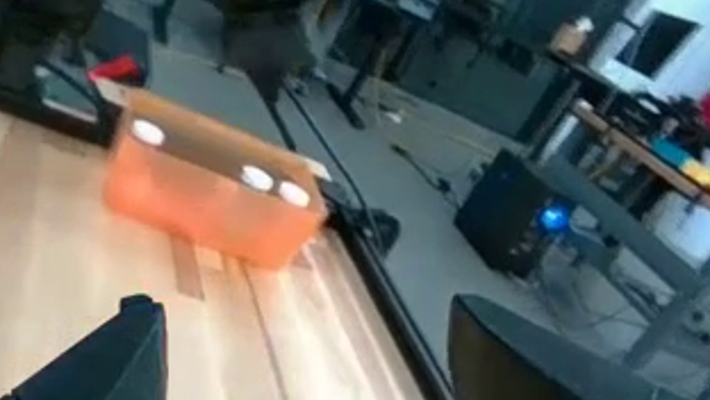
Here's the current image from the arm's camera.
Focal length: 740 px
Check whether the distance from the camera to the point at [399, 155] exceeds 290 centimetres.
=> yes
